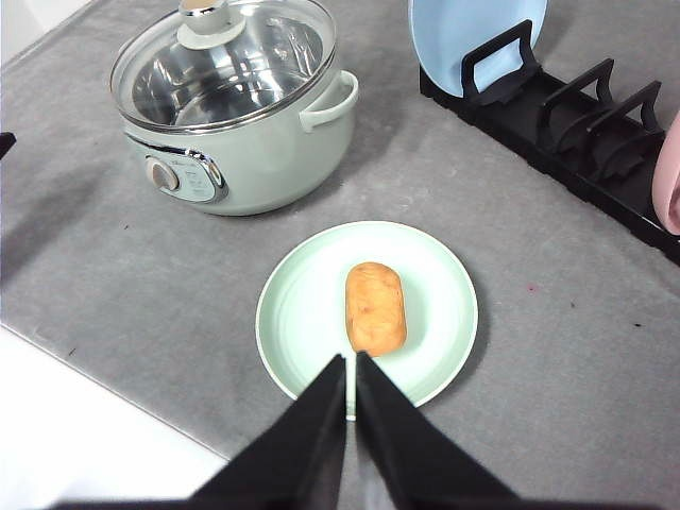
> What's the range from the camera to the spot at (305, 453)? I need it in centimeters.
7.8 centimeters
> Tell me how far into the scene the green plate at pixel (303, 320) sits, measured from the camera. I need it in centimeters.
45.4 centimeters
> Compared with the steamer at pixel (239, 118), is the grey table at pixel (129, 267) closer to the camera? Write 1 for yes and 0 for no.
0
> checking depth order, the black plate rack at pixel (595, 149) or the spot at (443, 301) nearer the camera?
the spot at (443, 301)
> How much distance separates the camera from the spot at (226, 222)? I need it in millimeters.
548 millimeters
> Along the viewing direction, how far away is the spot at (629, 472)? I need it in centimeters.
35.3 centimeters
